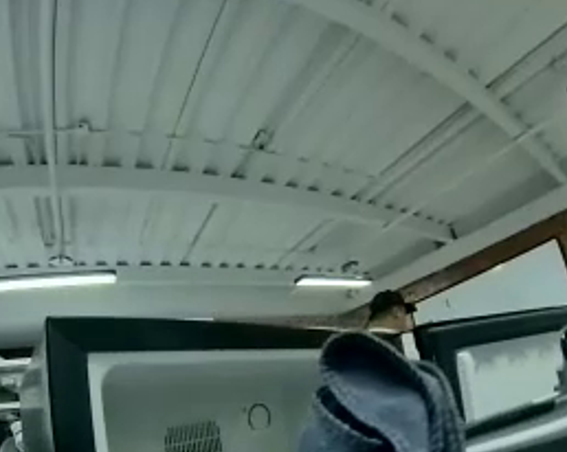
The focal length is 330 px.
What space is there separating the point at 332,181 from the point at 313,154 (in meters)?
0.442

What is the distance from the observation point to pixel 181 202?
2830mm

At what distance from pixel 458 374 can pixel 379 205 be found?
337.9 cm

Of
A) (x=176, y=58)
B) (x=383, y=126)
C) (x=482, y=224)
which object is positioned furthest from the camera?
(x=482, y=224)

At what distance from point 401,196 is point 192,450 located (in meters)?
3.497

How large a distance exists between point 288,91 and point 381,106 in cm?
67.4

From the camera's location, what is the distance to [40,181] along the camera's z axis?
1964 millimetres

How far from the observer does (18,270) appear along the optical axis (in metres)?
2.803

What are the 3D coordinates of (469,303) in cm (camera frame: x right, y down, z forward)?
(118.1, 41.0, 204.1)

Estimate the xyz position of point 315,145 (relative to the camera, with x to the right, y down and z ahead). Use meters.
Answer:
(0.243, -0.603, 2.686)

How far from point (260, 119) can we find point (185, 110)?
1.608 ft

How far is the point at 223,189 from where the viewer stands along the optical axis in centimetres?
266.9

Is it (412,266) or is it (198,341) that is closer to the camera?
(198,341)

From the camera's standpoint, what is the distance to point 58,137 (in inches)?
74.89

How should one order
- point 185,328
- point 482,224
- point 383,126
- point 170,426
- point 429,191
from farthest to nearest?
1. point 482,224
2. point 429,191
3. point 383,126
4. point 170,426
5. point 185,328

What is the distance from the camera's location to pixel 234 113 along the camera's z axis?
87.75 inches

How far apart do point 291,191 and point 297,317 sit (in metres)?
2.067

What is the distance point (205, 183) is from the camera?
261.1 centimetres

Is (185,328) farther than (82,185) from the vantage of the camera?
No

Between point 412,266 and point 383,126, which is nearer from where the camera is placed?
point 383,126

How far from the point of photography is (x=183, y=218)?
302.1 cm

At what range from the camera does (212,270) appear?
12.845 feet

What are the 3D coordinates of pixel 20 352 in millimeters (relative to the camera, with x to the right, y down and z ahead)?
(-3110, 1298, 2968)
